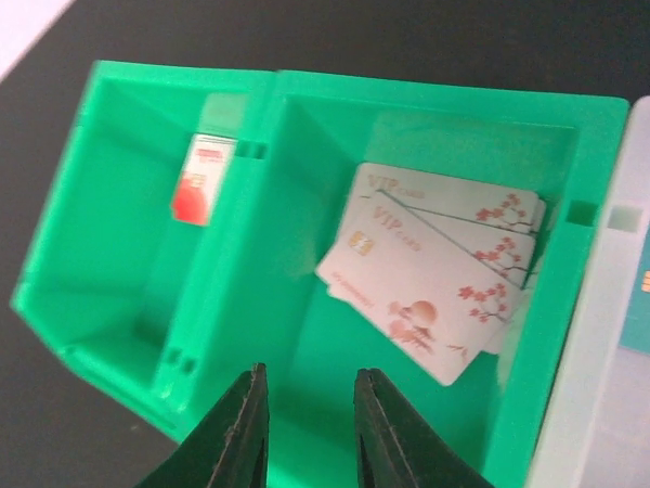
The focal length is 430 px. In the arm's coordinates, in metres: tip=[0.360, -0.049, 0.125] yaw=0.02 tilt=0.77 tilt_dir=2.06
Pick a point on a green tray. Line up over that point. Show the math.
Green tray: pixel (155, 306)
Where the gripper would land: (411, 362)
Gap right in the picture ≈ -0.165 m
Gap up in the picture ≈ 0.031 m
Picture right, in the arm's axes = (cos(yaw), sin(yaw)) = (cos(0.02), sin(0.02)) = (1.000, 0.020)
Picture up, in the arm's axes = (-sin(yaw), cos(yaw)) = (-0.020, 1.000)
Move = gap right × picture right + gap up × picture up = -0.165 × (1.000, 0.020) + 0.031 × (-0.020, 1.000) = (-0.166, 0.028) m
Goal = tip + move = (0.360, -0.049) + (-0.166, 0.028) = (0.194, -0.021) m
Length of the move = √((-0.166)² + 0.028²) = 0.168 m
Already lined up (within 0.02 m)? 0.168 ≥ 0.02, so no
